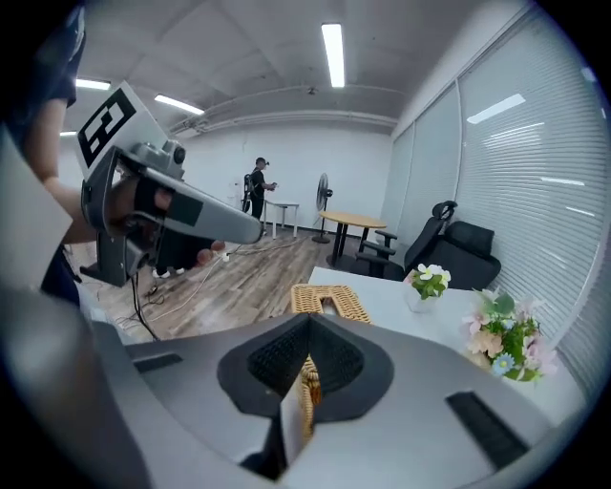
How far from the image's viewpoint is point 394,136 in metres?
2.43

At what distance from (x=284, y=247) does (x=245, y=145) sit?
322.8 cm

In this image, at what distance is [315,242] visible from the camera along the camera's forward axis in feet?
10.16

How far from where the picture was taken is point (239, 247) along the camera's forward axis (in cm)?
242.1

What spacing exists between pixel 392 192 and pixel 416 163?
36.59 inches

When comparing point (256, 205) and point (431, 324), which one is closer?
point (431, 324)

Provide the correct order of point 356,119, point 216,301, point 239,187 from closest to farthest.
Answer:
point 216,301 → point 356,119 → point 239,187

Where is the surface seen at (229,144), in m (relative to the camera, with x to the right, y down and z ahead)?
(-2.376, -2.930, 3.518)

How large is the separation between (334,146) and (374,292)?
3563 millimetres

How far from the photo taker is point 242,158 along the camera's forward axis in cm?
356.7

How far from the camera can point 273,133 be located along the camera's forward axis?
3214mm

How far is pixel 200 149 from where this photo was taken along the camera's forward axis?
12.198 feet

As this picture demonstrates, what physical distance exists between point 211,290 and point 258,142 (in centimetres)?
383.0

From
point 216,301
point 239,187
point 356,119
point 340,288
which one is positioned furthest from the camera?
point 239,187

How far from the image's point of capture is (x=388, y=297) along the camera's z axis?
1.371ft

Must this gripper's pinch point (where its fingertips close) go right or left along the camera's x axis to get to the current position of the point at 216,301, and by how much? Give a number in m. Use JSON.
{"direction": "left", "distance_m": 0.912}

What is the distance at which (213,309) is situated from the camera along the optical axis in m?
1.13

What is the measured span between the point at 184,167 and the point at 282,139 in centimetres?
395.6

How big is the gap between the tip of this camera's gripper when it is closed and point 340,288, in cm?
20.5

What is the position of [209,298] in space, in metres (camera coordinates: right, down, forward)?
(-1.007, 0.567, 1.241)

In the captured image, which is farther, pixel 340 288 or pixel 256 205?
pixel 256 205

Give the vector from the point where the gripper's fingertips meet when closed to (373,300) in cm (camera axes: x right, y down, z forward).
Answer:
(20.5, 12.4, 29.8)

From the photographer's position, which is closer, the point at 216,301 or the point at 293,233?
the point at 216,301

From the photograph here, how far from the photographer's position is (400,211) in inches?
80.87

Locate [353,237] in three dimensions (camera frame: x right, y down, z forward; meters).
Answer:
(1.144, -0.133, 3.606)

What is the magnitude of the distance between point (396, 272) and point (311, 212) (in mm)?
2679

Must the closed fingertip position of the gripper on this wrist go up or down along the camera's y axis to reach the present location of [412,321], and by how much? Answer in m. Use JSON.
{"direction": "down", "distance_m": 0.165}
